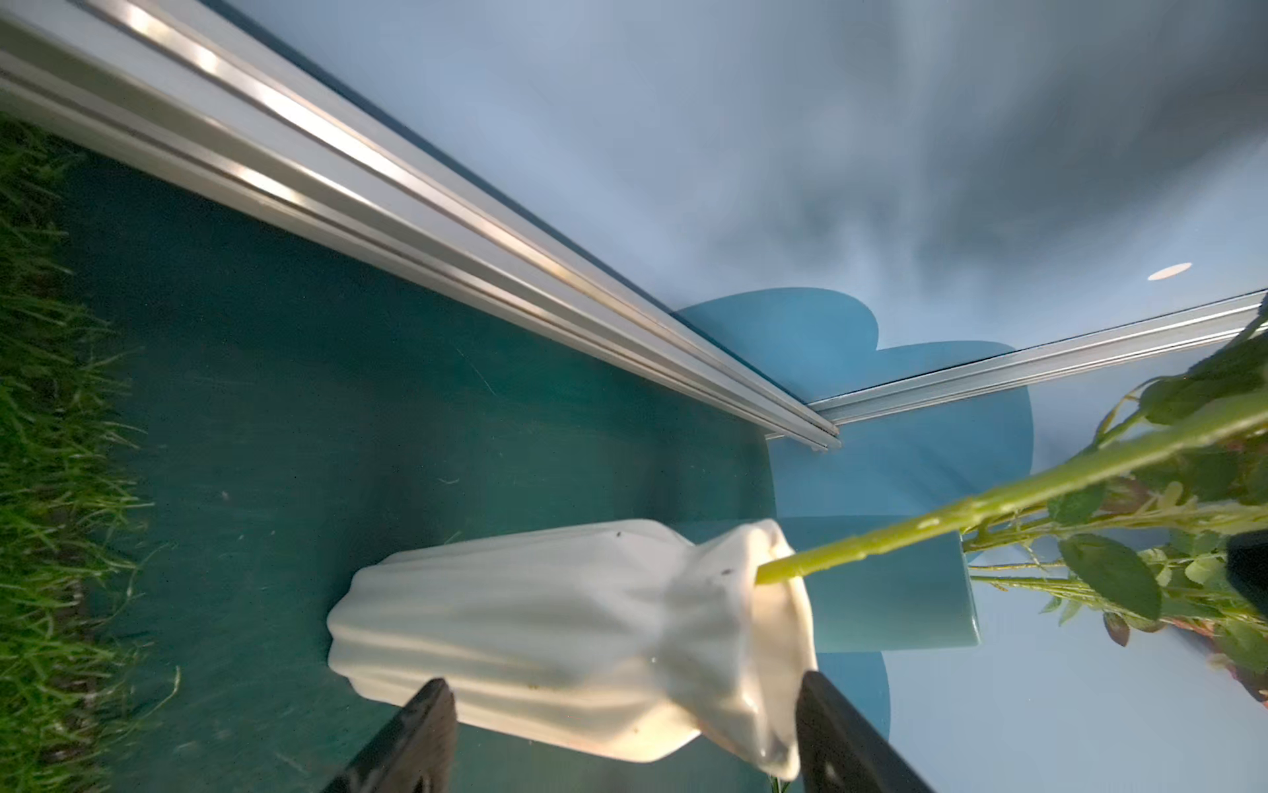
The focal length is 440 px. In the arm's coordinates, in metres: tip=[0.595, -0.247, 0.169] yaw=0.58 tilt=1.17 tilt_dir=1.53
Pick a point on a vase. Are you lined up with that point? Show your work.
Vase: pixel (568, 618)
Where the gripper would land, going straight down: (589, 676)
Offset right in the image: about 0.001 m
Offset up in the image: about 0.012 m
Image right, in the arm's axes = (cos(yaw), sin(yaw)) = (cos(0.58), sin(0.58)) = (0.836, 0.548)
Image up, in the arm's axes = (-sin(yaw), cos(yaw)) = (-0.548, 0.836)
Move = offset right * image right + offset up * image up = 0.001 * (0.836, 0.548) + 0.012 * (-0.548, 0.836) = (-0.006, 0.011) m
New position = tip + move = (0.595, -0.247) + (-0.006, 0.011) = (0.589, -0.236) m
Length of the move = sqrt((-0.006)^2 + 0.011^2) = 0.013 m
Lined up (within 0.02 m)? 0.013 < 0.02, so yes
